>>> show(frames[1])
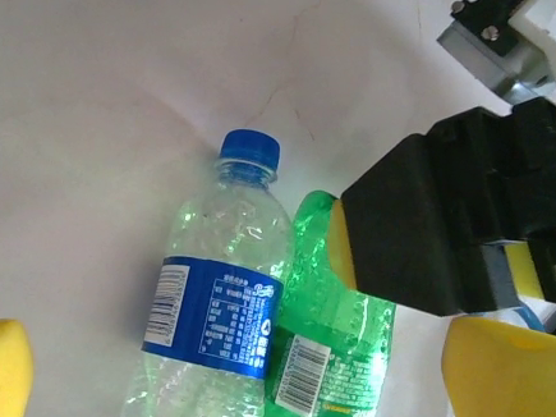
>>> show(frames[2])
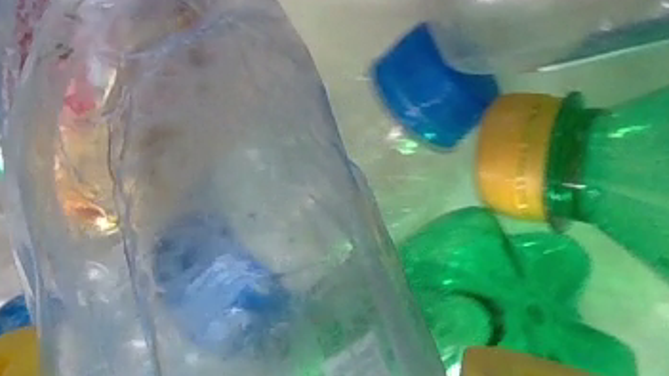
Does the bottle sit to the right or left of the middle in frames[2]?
left

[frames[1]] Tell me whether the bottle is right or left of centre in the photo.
left

